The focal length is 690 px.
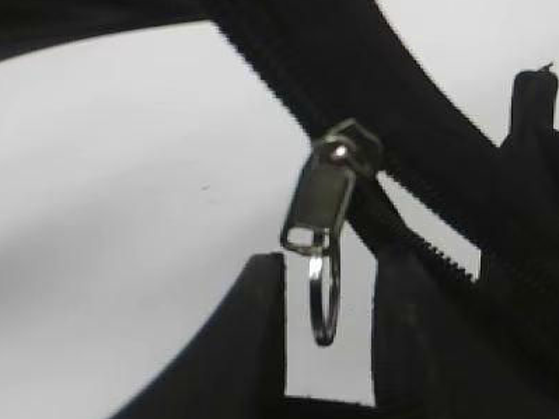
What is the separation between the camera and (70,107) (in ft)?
1.424

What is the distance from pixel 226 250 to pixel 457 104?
0.149 m

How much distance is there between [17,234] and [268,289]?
32.2 cm

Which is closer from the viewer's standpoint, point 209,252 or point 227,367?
point 227,367

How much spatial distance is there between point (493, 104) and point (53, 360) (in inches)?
10.26

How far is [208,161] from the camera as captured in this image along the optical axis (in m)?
0.389

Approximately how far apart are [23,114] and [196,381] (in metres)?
0.395

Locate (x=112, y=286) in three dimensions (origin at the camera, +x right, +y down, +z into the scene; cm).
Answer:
(-8.4, 3.9, 36.3)

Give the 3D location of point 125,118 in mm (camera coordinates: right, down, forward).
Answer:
(-92, -55, 420)

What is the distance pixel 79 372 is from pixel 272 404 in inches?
10.29

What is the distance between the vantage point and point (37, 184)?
1.339 feet

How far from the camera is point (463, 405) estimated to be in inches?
2.93

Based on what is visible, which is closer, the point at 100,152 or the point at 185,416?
the point at 185,416

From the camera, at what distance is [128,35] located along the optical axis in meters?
0.455

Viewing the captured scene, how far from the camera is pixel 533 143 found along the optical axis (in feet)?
0.456

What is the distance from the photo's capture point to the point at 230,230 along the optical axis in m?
0.363

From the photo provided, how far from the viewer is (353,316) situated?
1.068ft

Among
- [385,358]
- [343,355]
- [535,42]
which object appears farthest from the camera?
[535,42]

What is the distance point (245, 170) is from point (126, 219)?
0.069 meters

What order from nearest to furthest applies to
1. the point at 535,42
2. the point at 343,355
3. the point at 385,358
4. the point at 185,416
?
the point at 185,416, the point at 385,358, the point at 343,355, the point at 535,42

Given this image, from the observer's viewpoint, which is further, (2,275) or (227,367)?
(2,275)

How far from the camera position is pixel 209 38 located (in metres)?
0.439

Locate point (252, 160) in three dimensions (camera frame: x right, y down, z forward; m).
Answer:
(-0.015, -0.027, 0.383)
